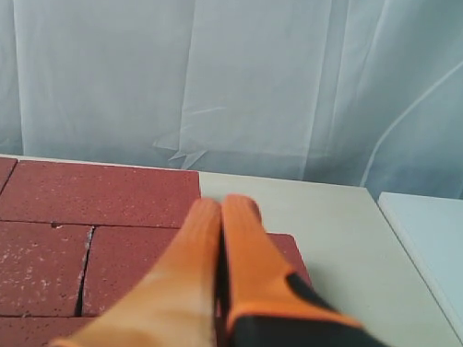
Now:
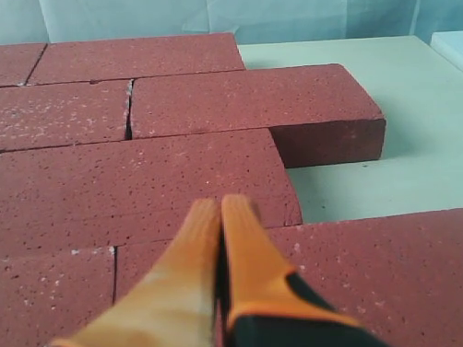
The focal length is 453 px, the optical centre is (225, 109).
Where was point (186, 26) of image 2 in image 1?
[157, 142]
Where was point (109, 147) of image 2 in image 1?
[57, 325]
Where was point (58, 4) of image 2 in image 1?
[36, 105]
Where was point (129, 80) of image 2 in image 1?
[90, 227]
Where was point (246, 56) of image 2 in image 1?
[208, 189]
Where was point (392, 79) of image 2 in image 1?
[337, 244]
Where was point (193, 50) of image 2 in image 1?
[158, 193]
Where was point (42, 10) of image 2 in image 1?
[20, 108]
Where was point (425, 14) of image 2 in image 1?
[377, 167]
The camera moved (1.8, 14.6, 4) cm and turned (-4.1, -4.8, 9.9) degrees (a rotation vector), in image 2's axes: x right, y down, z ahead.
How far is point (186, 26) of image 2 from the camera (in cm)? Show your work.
Same point in image 1: (157, 142)
Lens distortion: small
With the camera's turn undone = (157, 142) rotated by (4.1, 4.8, -9.9) degrees = (199, 117)
Parallax in y = 117 - 26 = 91 px
Pixels from centre = 117 - 109 = 8 px
Depth = (focal length * move down - pixels from centre * move ahead) / parallax = (453 * 14.6 - 8 * 4) / 91 = (6613.8 - 32) / 91 = 6581.8 / 91 = 72.3 cm
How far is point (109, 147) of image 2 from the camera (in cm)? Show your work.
Same point in image 1: (57, 325)
Lens distortion: small
With the camera's turn undone = (57, 325) rotated by (4.1, 4.8, -9.9) degrees = (138, 303)
Parallax in y = 303 - 147 = 156 px
Pixels from centre = 303 - 109 = 194 px
Depth = (focal length * move down - pixels from centre * move ahead) / parallax = (453 * 14.6 - 194 * 4) / 156 = (6613.8 - 776) / 156 = 5837.8 / 156 = 37.4 cm
